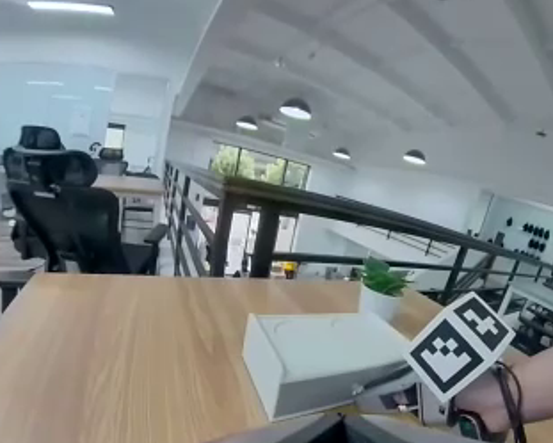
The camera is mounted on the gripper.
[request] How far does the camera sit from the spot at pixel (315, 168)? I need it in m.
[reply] Roughly 6.676m.
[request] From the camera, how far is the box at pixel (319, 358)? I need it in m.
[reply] Roughly 0.331m.
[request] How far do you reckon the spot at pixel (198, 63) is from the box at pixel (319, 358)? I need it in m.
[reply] Roughly 3.798m.
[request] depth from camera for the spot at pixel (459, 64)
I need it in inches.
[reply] Roughly 133.9in.
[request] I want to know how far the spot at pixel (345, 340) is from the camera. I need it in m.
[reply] Roughly 0.382m.
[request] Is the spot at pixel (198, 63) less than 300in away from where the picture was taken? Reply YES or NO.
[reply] YES.
